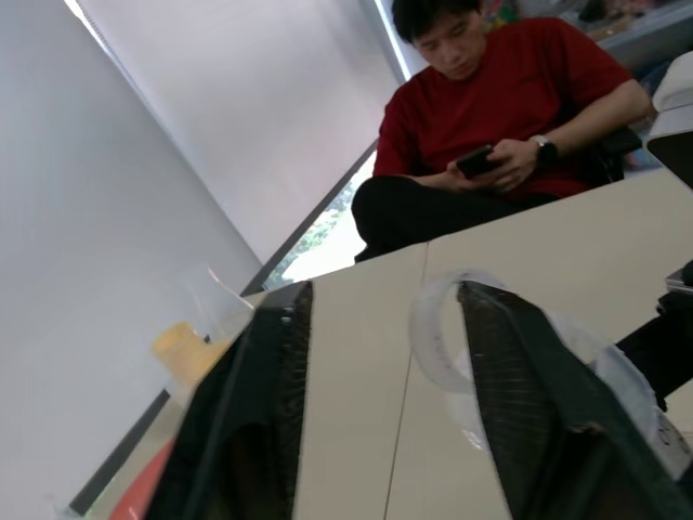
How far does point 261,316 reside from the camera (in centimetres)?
7.5

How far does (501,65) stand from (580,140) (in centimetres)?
25.4

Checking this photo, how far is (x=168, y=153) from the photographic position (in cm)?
88.6

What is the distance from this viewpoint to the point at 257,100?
3.699ft

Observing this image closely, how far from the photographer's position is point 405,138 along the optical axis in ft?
3.679

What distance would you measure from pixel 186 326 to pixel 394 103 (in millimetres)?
865

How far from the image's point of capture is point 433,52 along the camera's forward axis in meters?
0.962

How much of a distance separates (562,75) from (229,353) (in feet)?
3.603

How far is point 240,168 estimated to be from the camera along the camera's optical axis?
3.438 ft

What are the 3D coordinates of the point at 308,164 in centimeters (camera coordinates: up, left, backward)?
(29.1, 11.3, -125.7)

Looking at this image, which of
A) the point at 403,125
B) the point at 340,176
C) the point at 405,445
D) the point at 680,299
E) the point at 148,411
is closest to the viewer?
the point at 680,299

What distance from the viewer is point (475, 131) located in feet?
3.357

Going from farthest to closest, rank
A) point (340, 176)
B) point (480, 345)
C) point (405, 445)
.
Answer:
point (340, 176), point (405, 445), point (480, 345)

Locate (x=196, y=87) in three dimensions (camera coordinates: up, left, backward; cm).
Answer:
(40.8, 34.7, -98.0)

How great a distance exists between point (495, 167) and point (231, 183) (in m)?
0.598

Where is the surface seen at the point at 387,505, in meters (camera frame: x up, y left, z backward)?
(-0.185, -0.031, -0.321)

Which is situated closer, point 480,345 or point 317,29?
point 480,345

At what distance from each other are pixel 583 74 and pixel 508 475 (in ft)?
3.536

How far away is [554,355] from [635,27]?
1624mm

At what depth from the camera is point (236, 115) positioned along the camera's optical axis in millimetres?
1062

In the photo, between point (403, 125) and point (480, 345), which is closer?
point (480, 345)

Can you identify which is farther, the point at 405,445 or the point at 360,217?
the point at 360,217

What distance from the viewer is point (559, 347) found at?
2.71 inches
